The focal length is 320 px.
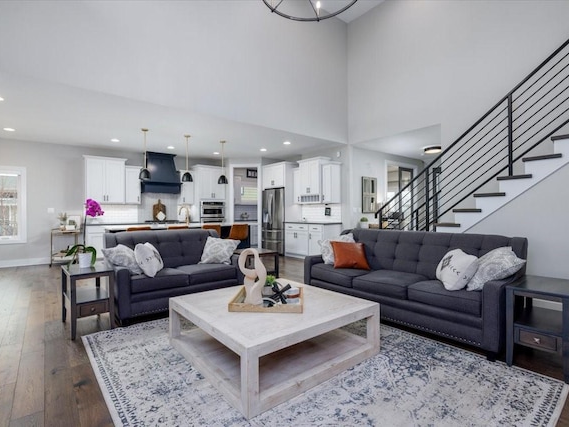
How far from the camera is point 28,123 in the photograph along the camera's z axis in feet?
17.3

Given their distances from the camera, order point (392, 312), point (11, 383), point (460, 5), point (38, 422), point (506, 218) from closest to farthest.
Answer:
point (38, 422), point (11, 383), point (392, 312), point (506, 218), point (460, 5)

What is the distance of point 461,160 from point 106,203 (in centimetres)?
731

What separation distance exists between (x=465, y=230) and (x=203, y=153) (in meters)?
6.26

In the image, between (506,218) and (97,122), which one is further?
(97,122)

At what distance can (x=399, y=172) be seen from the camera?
9070 millimetres

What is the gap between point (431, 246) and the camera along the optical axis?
3413mm

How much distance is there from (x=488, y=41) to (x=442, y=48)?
733mm

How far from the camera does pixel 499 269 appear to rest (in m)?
2.47

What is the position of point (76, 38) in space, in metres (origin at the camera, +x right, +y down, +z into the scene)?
(-2.50, -2.10, 3.78)

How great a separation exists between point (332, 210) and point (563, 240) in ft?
14.9

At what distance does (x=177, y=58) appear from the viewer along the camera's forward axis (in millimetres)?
4572

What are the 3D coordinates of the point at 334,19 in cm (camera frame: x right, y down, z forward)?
(106, -413, 677)

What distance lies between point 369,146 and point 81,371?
657 cm

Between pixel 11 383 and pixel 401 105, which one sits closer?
pixel 11 383

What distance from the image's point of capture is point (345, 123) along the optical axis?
22.8ft

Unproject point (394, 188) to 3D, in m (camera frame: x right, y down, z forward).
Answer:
(3.21, -0.73, 9.33)

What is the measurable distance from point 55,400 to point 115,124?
4621 mm

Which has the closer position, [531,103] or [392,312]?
[392,312]

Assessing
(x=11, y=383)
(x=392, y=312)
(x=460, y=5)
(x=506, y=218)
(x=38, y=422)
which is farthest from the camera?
(x=460, y=5)

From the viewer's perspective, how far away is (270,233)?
8309mm

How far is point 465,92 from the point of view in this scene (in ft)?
16.9

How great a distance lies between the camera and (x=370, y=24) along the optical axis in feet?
21.5
